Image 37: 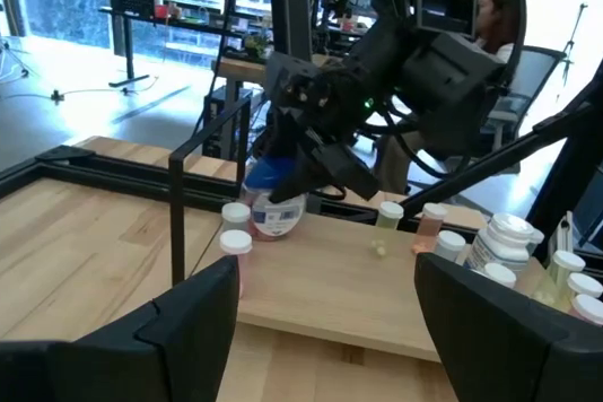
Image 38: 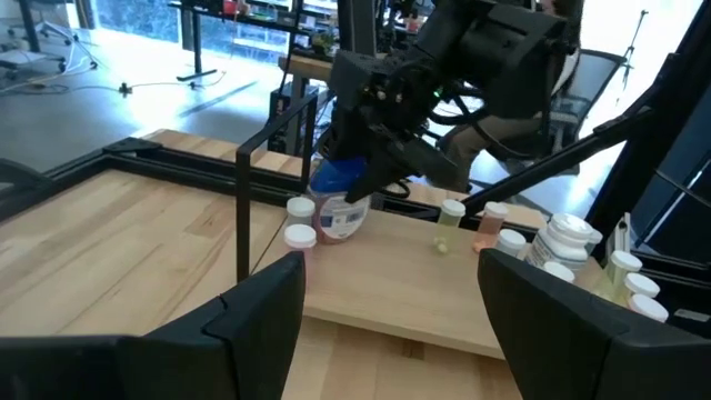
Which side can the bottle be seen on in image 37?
right
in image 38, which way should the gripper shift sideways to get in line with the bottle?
right
